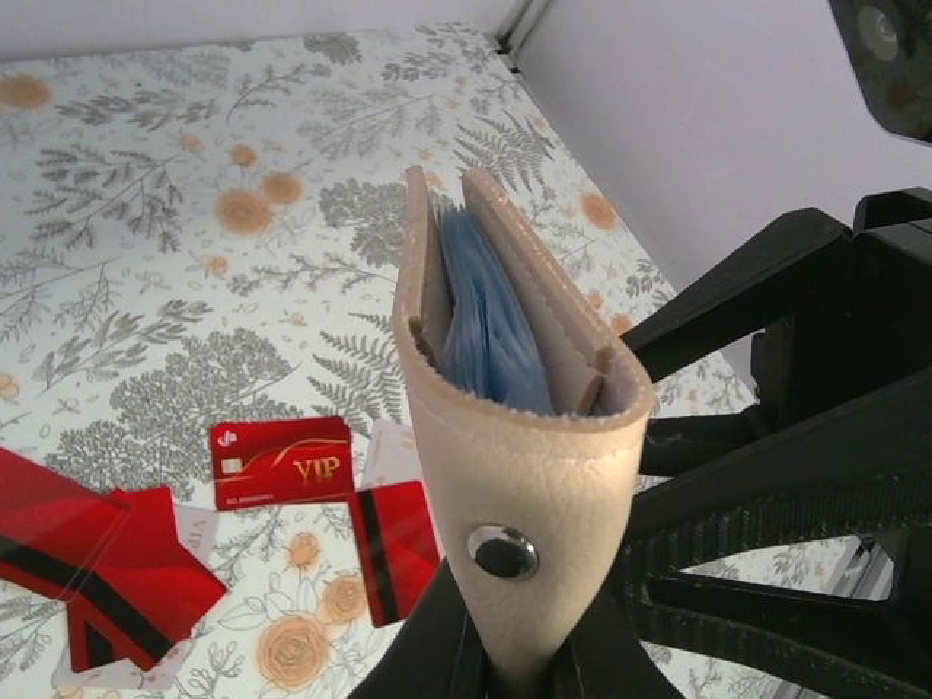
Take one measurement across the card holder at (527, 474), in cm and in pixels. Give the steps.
Actual span ≈ 2.1 cm
Opposite edges: (417, 443), (652, 393)
Span in pixels = √((652 - 417)² + (443 - 393)²) = 240 px
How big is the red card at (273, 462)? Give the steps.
Actual span ≈ 8.5 cm
Opposite edges: (213, 467), (351, 456)
Span in pixels = √((351 - 213)² + (467 - 456)²) = 138 px
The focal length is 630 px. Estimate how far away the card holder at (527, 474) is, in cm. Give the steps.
Depth = focal length · actual span / span in pixels = 630 · 2.1 / 240 = 5.5 cm
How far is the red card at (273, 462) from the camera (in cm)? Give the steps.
Depth = focal length · actual span / span in pixels = 630 · 8.5 / 138 = 38.8 cm
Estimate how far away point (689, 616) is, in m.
0.10
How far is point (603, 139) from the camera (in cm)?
74.7
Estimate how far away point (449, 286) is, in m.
0.08
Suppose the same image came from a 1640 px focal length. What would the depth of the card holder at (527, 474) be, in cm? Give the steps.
Depth = focal length · actual span / span in pixels = 1640 · 2.1 / 240 = 14.3 cm
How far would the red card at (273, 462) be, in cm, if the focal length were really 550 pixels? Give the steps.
Depth = focal length · actual span / span in pixels = 550 · 8.5 / 138 = 33.9 cm
